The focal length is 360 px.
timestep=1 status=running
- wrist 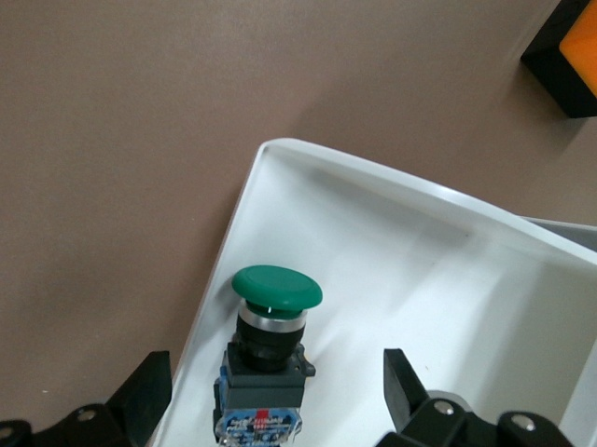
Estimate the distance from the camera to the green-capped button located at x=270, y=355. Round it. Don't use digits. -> Fourteen centimetres
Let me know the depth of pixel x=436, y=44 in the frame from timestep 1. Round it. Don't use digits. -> Twenty-six centimetres
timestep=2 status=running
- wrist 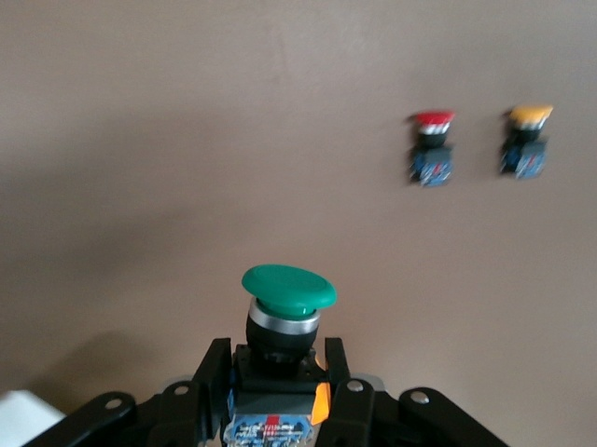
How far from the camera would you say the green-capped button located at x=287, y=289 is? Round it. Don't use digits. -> Thirteen centimetres
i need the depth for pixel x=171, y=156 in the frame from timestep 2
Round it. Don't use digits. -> Thirty-six centimetres
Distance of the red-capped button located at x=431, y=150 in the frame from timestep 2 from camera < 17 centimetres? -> Nope
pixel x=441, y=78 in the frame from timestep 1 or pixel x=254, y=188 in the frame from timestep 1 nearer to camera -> Pixel x=254, y=188 in the frame from timestep 1
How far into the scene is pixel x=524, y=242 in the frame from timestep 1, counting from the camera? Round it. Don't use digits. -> Sixteen centimetres
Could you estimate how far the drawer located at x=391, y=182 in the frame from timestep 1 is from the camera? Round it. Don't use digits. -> Thirteen centimetres
